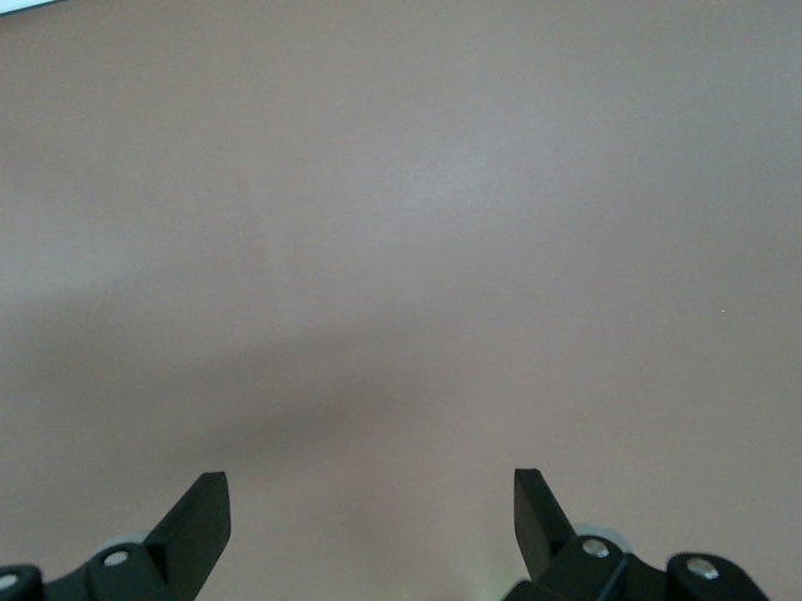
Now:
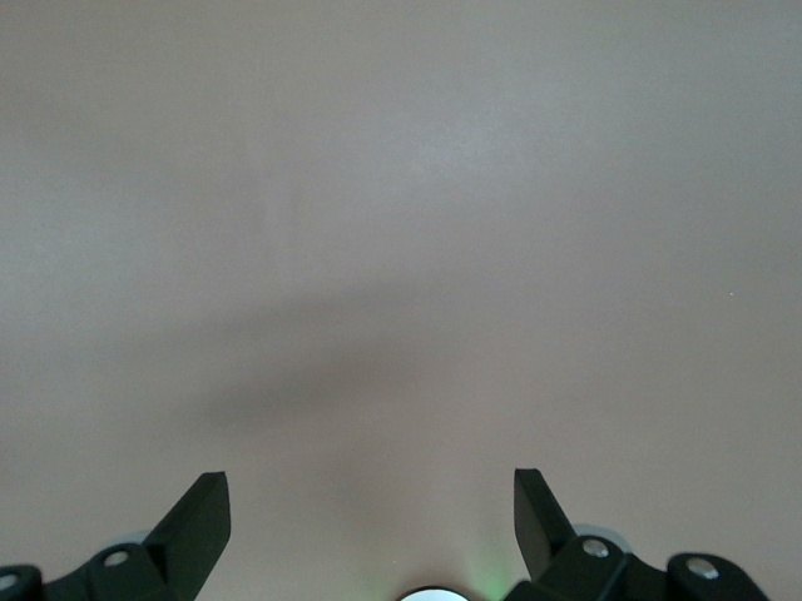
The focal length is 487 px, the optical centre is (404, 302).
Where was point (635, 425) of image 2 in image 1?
[639, 444]
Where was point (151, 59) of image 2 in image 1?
[156, 112]
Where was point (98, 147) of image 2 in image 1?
[106, 195]
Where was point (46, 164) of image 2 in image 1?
[57, 214]
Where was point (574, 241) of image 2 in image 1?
[566, 265]
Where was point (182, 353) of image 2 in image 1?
[189, 391]
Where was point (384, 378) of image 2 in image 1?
[388, 408]
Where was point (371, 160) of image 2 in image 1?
[367, 197]
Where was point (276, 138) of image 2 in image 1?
[276, 180]
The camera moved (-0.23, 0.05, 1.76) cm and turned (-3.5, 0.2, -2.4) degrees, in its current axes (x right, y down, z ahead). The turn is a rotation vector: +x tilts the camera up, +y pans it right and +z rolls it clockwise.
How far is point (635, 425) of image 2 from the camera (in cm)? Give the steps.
Same point in image 1: (639, 444)
Lens distortion: small
With the camera's turn undone = (639, 444) rotated by (3.5, -0.2, 2.4) degrees = (628, 421)
Parallax in x = 628 − 635 = -7 px, too small to triangulate
Depth by eye ≈ 66.7 cm
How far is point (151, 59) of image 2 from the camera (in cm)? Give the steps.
Same point in image 1: (156, 112)
Lens distortion: small
With the camera's turn undone = (156, 112) rotated by (3.5, -0.2, 2.4) degrees = (156, 66)
Parallax in y = 66 − 59 = 7 px, too small to triangulate
Depth by eye ≈ 57.6 cm
